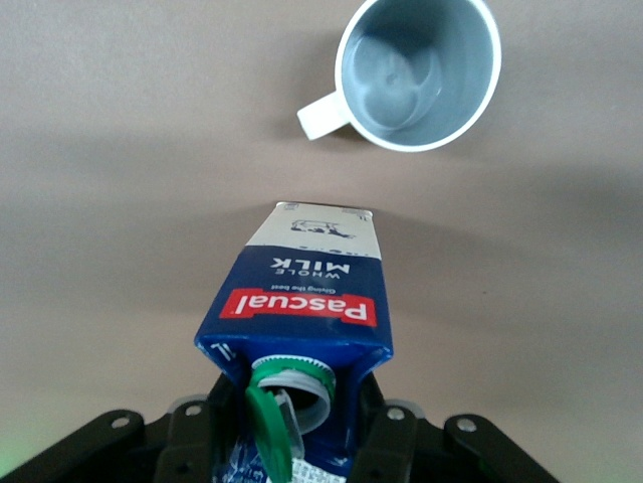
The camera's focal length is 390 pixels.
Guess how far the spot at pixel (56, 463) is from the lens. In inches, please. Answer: 4in
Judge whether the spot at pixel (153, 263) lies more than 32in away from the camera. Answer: no
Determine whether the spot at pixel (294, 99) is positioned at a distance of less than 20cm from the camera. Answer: no
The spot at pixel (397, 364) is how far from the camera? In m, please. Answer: 0.36m
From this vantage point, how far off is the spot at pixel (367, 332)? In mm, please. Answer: 129mm
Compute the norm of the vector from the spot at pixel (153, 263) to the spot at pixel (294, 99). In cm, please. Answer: 18cm
